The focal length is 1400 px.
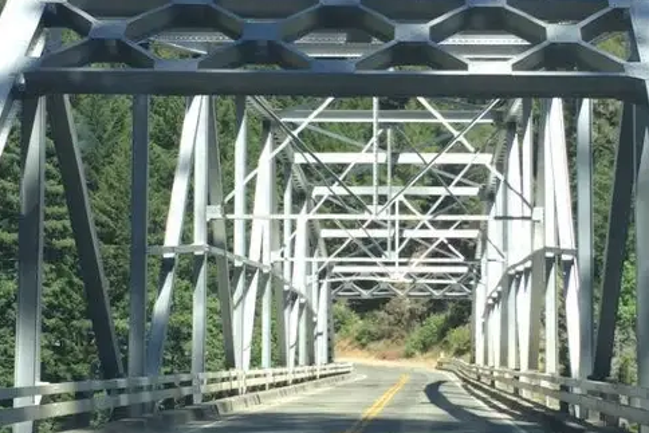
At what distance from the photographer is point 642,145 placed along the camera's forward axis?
18418mm

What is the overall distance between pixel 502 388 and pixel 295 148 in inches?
482

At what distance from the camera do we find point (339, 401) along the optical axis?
37.1m

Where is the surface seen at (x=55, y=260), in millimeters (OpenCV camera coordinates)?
(-11343, 1884, 59861)

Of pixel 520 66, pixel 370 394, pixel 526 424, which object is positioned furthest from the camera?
pixel 370 394

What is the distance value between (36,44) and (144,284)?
17.1ft

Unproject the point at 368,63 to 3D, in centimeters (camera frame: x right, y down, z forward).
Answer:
(55, -192, 1770)

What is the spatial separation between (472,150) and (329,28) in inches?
1103

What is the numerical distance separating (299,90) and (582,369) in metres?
8.98

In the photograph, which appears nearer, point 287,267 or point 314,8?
point 314,8

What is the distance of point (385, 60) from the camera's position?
59.2ft

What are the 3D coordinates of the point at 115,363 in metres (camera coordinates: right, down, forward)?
(-2.97, 2.10, 20.07)

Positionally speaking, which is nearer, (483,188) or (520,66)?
(520,66)

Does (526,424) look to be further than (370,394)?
No

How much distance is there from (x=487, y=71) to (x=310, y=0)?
2.82m

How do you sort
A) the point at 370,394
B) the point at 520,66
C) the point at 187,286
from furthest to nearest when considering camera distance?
the point at 187,286 > the point at 370,394 > the point at 520,66

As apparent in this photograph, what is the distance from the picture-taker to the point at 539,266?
30.1m

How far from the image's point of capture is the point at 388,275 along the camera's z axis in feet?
253

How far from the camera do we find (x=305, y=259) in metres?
51.0

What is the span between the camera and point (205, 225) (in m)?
28.9

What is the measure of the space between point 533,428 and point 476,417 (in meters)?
4.09

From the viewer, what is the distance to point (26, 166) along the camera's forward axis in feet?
58.9

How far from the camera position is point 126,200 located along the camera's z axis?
7223 centimetres
